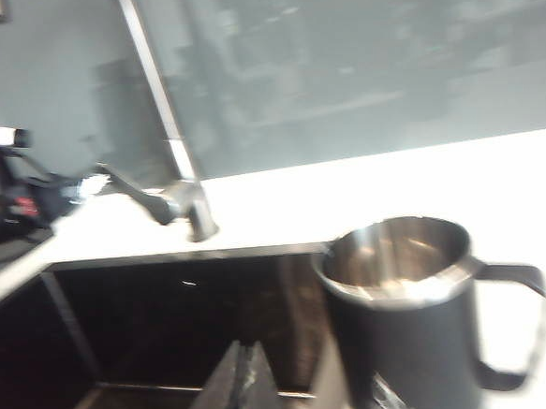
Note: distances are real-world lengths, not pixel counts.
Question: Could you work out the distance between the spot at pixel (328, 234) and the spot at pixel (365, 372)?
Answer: 28.2 cm.

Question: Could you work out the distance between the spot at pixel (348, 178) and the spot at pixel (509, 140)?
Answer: 19.0 cm.

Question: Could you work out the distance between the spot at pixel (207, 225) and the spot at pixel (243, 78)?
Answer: 20.3 cm.

